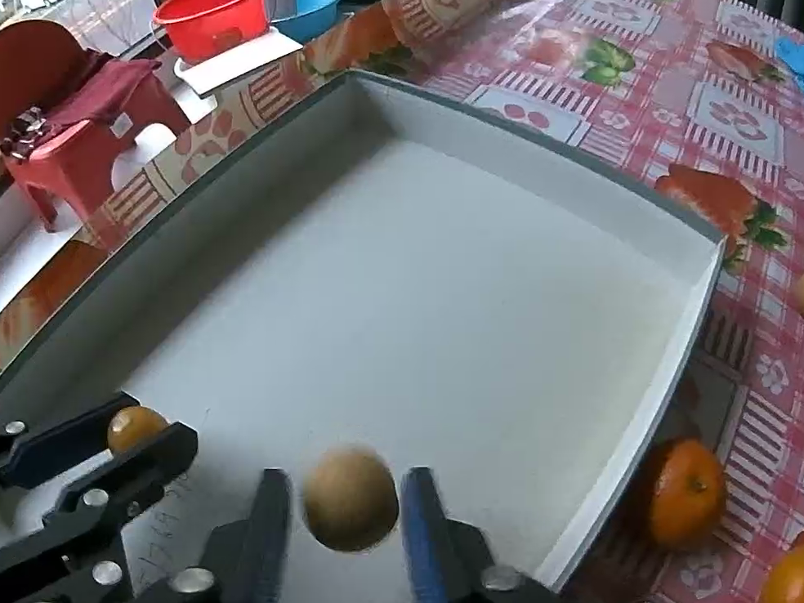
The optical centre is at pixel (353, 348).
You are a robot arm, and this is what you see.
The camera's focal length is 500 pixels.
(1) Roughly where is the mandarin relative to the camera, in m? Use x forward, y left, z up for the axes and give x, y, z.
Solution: (0.124, -0.106, -0.041)
